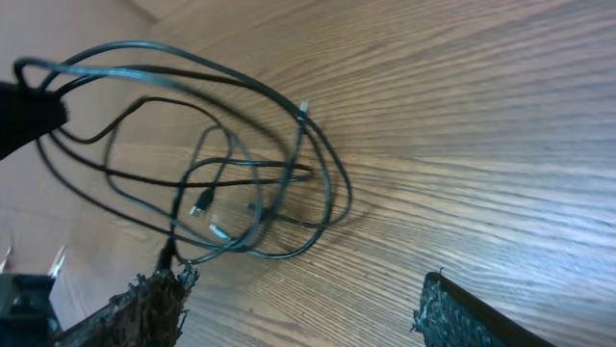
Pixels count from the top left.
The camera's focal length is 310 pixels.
the small plug located at (206, 198) distance from fingertips (metres) = 0.377
